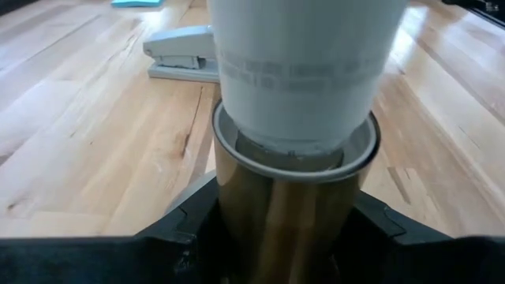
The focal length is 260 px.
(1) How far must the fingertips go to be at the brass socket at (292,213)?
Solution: roughly 5.0 cm
